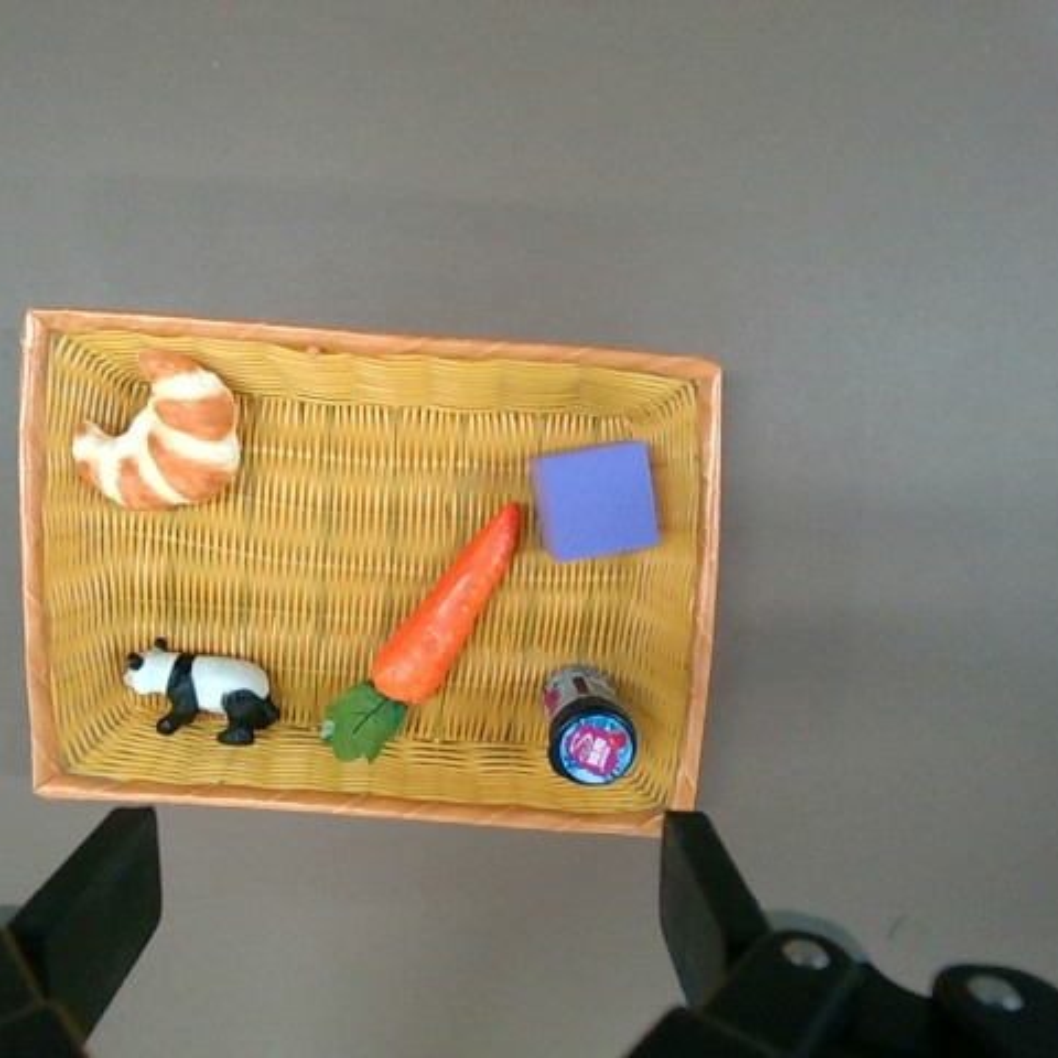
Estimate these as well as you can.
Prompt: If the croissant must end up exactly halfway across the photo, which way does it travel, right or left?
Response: Right.

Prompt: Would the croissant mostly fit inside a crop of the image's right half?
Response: No.

